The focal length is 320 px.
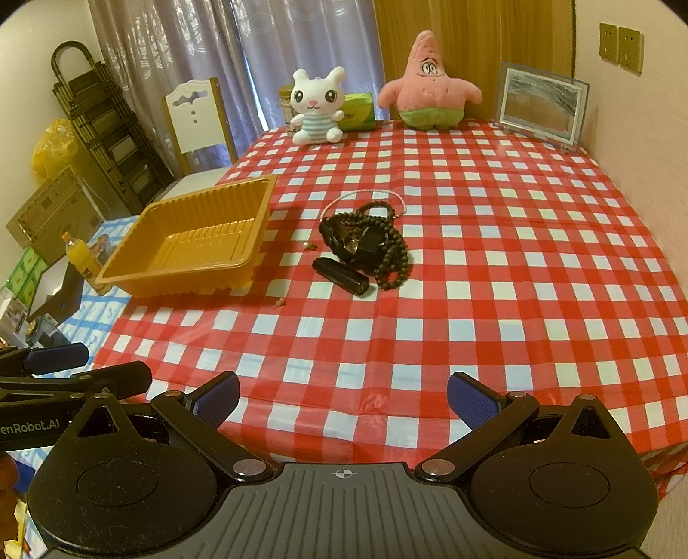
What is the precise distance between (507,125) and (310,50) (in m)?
1.218

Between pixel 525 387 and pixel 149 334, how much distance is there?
45.3cm

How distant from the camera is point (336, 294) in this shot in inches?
15.10

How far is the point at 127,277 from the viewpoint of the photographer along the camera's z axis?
0.375 metres

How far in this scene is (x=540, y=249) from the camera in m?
0.372

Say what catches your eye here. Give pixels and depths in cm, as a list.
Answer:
- red-and-white checked tablecloth (516, 279): 34.6 cm

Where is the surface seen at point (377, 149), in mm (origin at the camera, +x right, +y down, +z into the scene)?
(73, -319, 644)

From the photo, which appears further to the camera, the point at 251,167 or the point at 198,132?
the point at 198,132

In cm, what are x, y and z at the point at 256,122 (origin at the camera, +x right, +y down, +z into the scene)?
(-50.9, -101.3, 163.0)

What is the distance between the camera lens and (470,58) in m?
0.583

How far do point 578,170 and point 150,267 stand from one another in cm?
84.1

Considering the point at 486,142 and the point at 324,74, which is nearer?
the point at 486,142

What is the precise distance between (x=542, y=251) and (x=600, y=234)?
130mm

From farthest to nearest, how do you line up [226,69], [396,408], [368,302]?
[226,69]
[368,302]
[396,408]

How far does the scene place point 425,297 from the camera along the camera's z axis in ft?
1.163

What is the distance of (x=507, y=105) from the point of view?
1.931ft

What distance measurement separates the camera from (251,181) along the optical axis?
483 mm

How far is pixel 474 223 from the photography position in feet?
1.399
